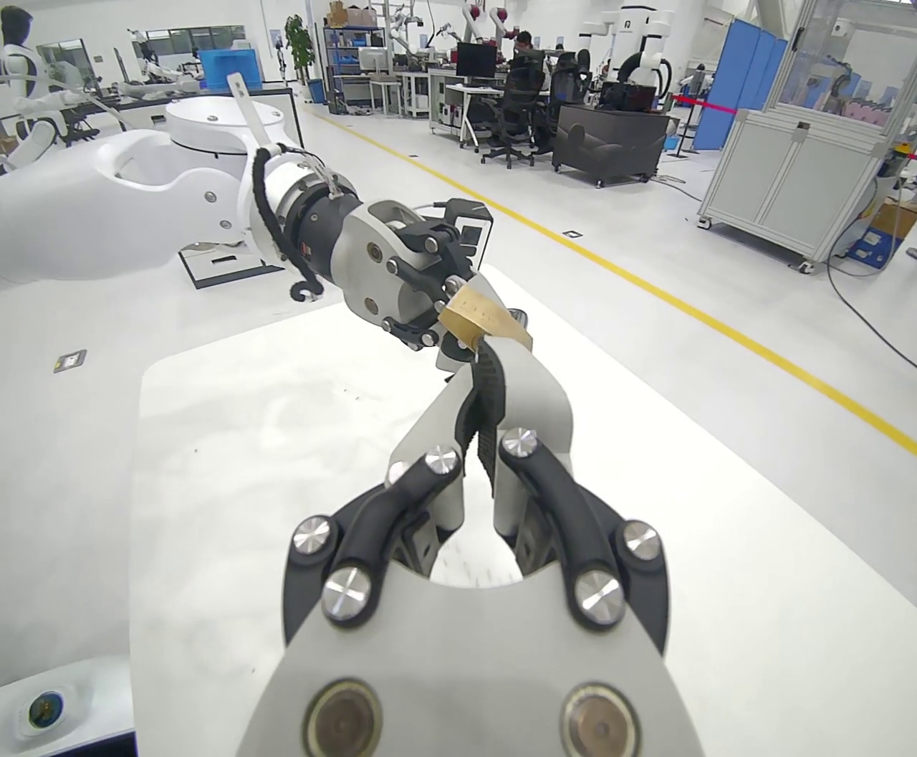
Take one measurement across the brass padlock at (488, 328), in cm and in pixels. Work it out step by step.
Real size ~ 3.0 cm
Endpoints: (471, 350), (505, 307)
Size in pixels = sqrt((505 - 471)**2 + (350 - 307)**2) = 55 px
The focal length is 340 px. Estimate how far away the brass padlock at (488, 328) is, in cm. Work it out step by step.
Distance from the camera = focal length * real size / size in pixels = 340 * 3.0 / 55 = 18.5 cm
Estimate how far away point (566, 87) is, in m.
3.615
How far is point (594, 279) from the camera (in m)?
2.067
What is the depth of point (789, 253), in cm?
235.6
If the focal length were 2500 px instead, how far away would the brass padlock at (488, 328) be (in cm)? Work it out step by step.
Distance from the camera = focal length * real size / size in pixels = 2500 * 3.0 / 55 = 136.4 cm
